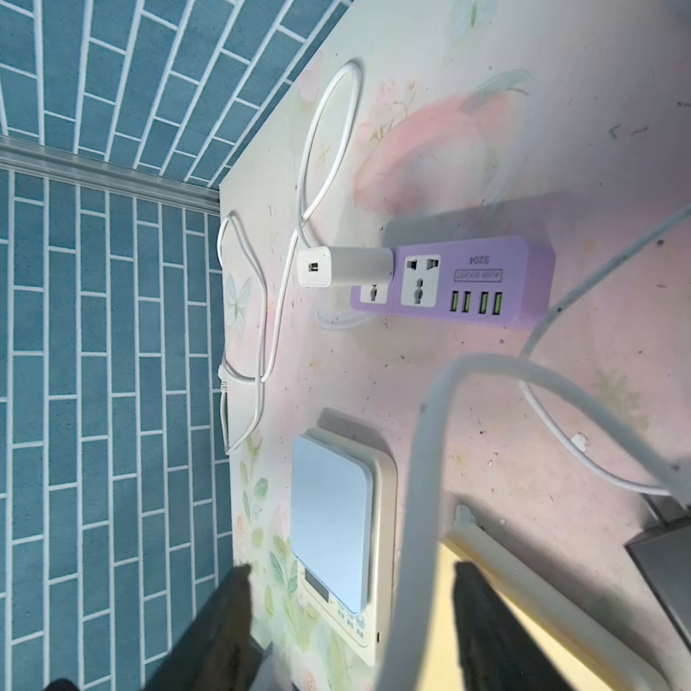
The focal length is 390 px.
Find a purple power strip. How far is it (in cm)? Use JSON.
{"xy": [477, 281], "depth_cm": 24.2}
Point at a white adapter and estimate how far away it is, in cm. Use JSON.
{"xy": [327, 267], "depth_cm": 27.0}
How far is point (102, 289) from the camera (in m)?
0.63
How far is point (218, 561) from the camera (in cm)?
70.3
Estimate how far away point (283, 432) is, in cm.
50.8
